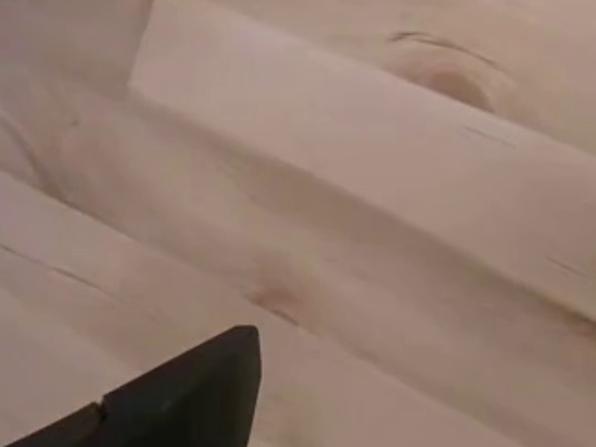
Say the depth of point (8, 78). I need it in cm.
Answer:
around 26.5 centimeters
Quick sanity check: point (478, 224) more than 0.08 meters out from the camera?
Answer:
yep
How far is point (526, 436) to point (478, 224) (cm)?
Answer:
around 7.0 centimeters
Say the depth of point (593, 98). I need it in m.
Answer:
around 0.169 meters
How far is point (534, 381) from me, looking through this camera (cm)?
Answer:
around 17.9 centimeters
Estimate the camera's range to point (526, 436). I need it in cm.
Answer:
around 18.1 centimeters
